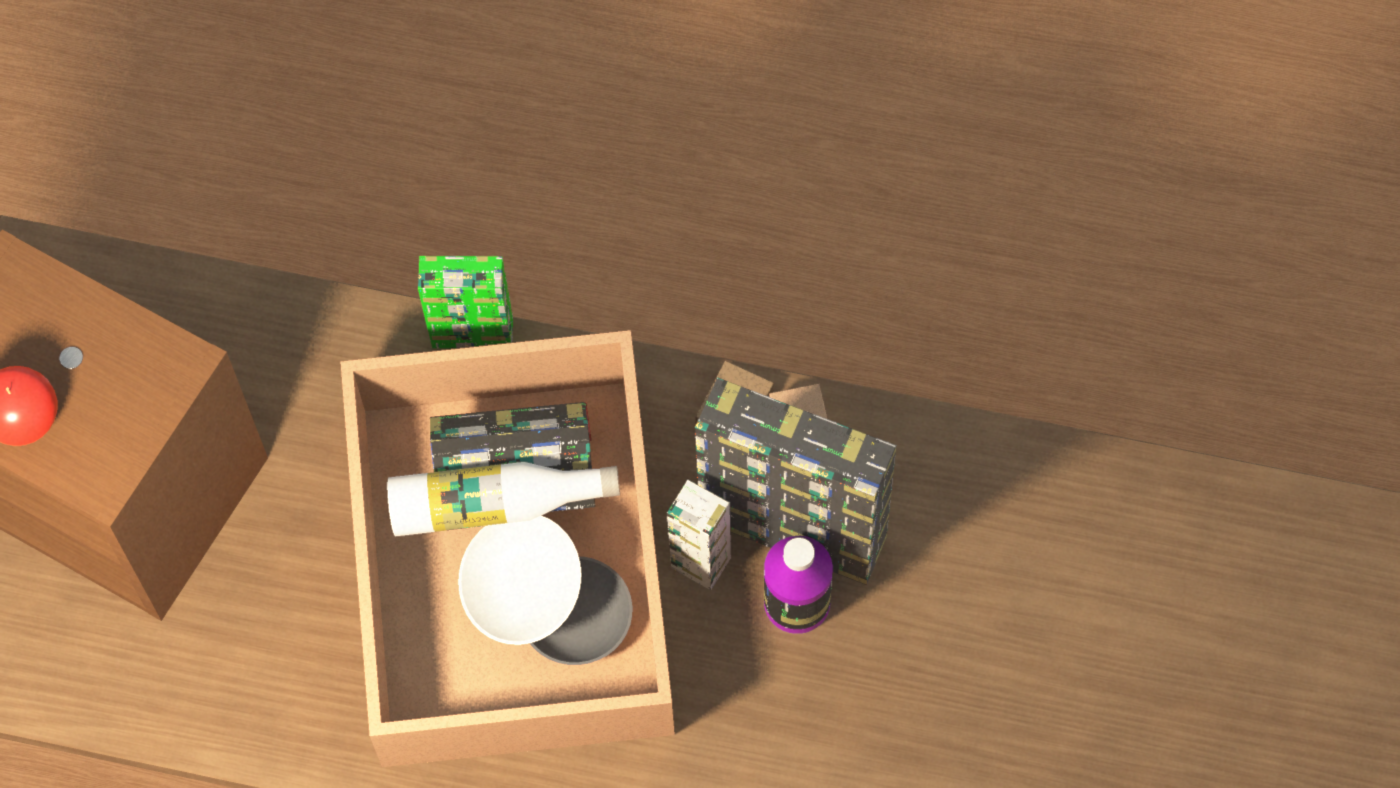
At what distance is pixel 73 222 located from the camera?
460.1 cm

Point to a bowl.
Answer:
[519, 580]

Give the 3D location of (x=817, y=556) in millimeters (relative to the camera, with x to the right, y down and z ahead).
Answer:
(117, 162, 3469)

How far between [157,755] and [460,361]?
1.666 ft

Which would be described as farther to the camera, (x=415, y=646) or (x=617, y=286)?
(x=617, y=286)

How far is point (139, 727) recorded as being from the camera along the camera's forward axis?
3.56 metres

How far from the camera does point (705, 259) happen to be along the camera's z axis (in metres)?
4.57

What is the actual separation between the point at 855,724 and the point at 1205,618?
1.245 ft

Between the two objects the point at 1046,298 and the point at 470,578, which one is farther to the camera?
the point at 1046,298

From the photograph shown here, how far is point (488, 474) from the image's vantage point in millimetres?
3498

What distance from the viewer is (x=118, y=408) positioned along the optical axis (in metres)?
3.36

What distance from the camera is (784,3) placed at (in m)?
4.70

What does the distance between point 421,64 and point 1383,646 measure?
5.572ft

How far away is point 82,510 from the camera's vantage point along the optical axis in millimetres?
3320

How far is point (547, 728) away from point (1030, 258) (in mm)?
1339

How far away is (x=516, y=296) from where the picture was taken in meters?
4.55

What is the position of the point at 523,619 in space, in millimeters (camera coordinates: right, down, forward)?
(-181, 231, 3554)

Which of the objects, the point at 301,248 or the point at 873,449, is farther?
the point at 301,248
